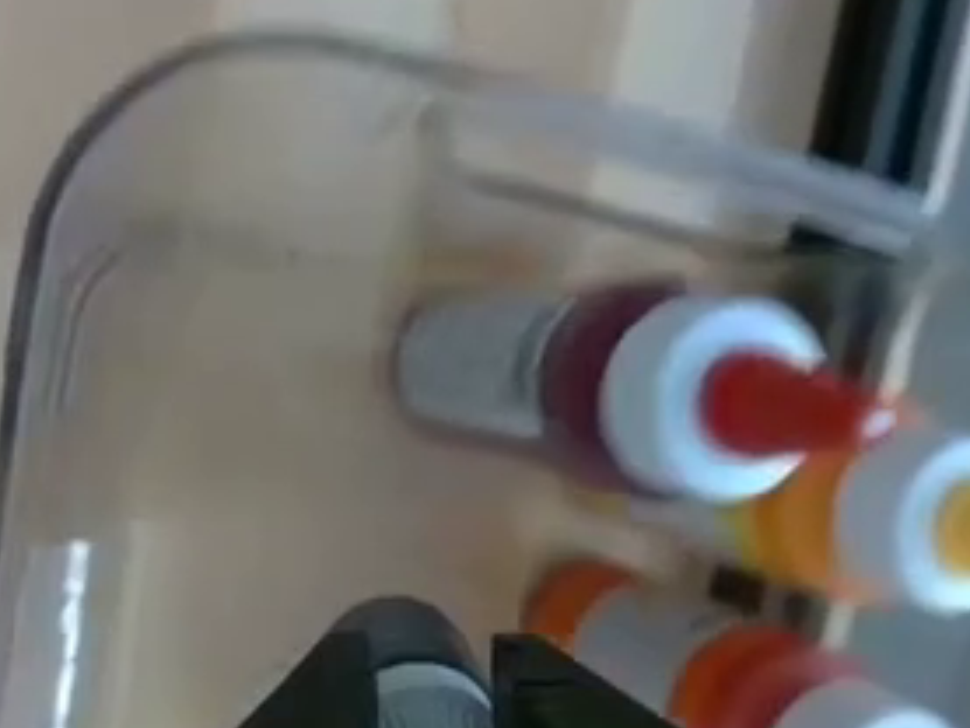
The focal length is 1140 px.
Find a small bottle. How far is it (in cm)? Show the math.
Pixel: (656, 383)
Edge pixels: (625, 487), (662, 280)
Size in the image = sqrt((662 - 625)^2 + (487 - 280)^2) = 210 px
Real size: about 3.0 cm
Depth = focal length * real size / size in the image = 1140 * 3.0 / 210 = 16.3 cm
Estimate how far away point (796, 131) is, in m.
0.263
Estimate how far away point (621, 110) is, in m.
0.250
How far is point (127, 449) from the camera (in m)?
0.230
